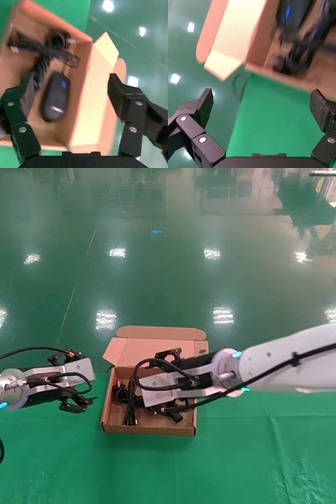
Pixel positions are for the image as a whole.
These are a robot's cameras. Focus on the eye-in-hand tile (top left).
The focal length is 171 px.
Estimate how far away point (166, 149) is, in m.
0.10
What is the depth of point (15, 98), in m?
0.12
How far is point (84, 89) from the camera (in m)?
0.37
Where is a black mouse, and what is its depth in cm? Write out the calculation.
Position in the image: (55, 96)
Edge pixels: (47, 121), (65, 76)
Size in the image = √((65 − 47)² + (121 − 76)²) = 48 px
Real size ≈ 10.6 cm
Distance from the camera = focal length × real size / size in the image = 171 × 10.6 / 48 = 37.8 cm
